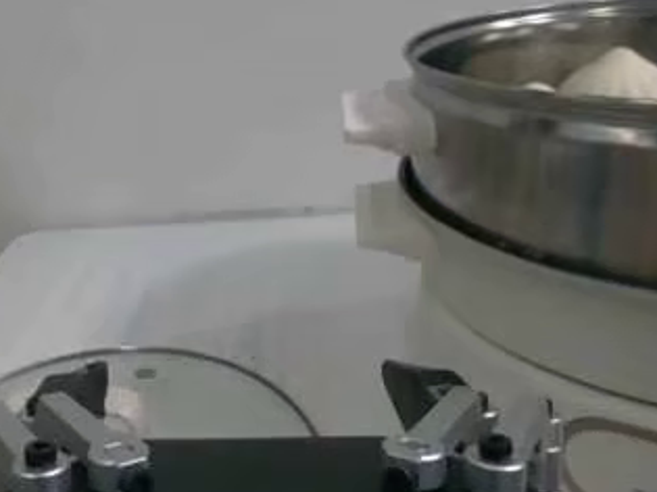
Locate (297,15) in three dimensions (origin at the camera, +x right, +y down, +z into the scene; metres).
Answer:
(-0.031, -0.220, 0.651)

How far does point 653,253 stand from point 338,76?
0.449m

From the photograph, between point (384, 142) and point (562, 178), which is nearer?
point (562, 178)

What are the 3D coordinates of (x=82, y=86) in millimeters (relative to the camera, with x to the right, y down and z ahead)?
(-249, -161, 658)

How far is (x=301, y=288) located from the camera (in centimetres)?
59.1

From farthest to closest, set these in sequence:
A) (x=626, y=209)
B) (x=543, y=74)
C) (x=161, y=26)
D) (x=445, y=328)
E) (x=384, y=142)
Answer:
(x=161, y=26) > (x=543, y=74) > (x=445, y=328) > (x=384, y=142) > (x=626, y=209)

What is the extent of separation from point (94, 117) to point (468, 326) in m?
0.469

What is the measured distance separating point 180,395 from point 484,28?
1.016ft

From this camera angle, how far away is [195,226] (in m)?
0.712

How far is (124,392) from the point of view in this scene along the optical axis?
35.2cm

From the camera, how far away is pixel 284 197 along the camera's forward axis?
2.387 feet

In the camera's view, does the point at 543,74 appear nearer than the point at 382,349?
Yes

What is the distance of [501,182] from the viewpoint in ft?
1.012

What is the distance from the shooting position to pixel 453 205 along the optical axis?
343 millimetres

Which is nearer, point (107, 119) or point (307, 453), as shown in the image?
point (307, 453)

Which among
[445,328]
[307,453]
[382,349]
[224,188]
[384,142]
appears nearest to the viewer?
[307,453]

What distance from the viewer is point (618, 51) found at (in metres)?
0.444

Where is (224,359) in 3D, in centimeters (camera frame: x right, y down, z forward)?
(-7.5, 8.0, 48.1)

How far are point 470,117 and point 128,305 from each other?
14.37 inches

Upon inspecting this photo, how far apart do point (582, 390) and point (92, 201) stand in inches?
21.29

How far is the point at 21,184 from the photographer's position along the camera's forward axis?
693mm

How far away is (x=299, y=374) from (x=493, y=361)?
0.548 feet

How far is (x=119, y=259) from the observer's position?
645mm
